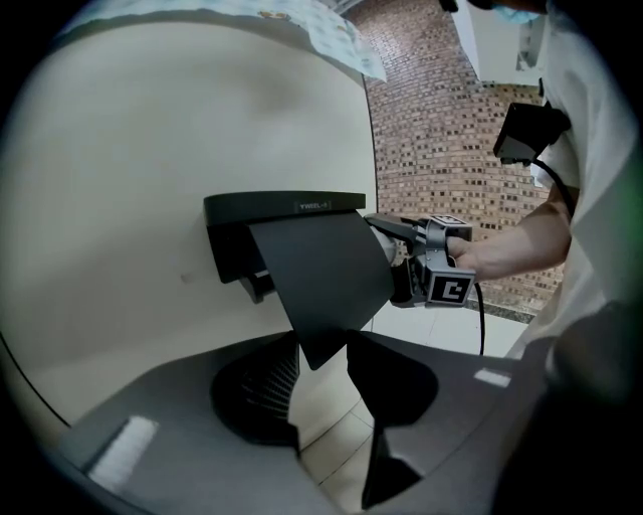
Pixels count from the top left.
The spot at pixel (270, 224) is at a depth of 11 cm.
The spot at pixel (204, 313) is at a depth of 17 cm.
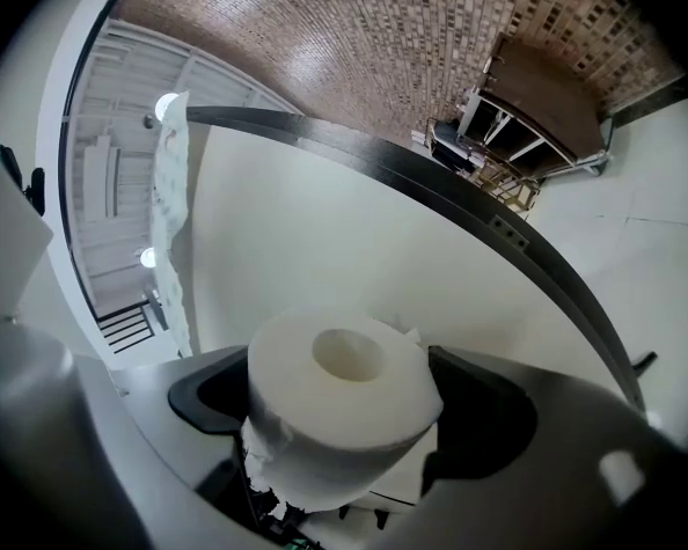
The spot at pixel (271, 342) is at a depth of 8 cm.
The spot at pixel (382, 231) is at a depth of 15 cm.
